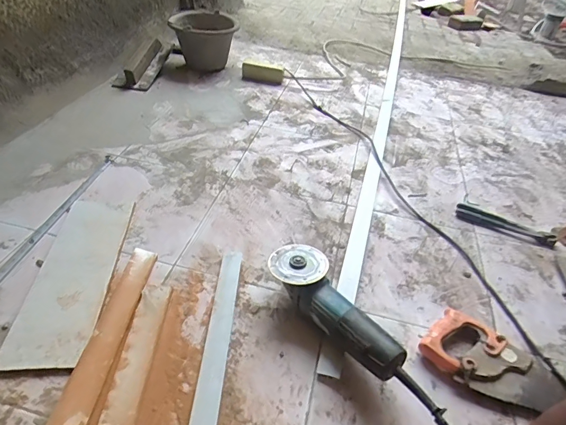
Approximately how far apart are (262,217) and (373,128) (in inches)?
23.03

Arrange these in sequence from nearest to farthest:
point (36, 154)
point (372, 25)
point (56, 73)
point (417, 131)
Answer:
point (36, 154) → point (56, 73) → point (417, 131) → point (372, 25)

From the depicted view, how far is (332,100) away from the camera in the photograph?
4.634ft

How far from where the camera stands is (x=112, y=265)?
737 mm

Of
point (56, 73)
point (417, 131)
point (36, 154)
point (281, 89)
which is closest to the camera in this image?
point (36, 154)

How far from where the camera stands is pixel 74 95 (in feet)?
3.940

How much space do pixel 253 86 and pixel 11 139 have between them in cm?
77.7

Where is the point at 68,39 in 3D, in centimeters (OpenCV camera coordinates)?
(-62.3, -50.1, 113.5)

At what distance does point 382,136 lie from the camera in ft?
3.983

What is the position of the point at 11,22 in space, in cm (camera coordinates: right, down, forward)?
(-65.8, -46.1, 95.0)

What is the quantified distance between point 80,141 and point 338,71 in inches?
41.02

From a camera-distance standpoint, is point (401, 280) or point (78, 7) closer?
point (401, 280)

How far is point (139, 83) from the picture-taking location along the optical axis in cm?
132.5

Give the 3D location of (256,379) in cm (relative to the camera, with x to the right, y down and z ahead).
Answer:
(-4.1, 25.7, 60.3)

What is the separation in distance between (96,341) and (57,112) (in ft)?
2.680

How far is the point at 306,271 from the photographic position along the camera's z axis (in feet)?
2.202

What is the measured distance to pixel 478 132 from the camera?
1.314 m

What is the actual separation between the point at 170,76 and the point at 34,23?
48.2 cm

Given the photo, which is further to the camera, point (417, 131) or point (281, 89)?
point (281, 89)

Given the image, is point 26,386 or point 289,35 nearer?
point 26,386

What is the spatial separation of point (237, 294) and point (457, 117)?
109.0 centimetres

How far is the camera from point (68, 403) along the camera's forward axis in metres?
0.535

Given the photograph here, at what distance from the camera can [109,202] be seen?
0.868 metres
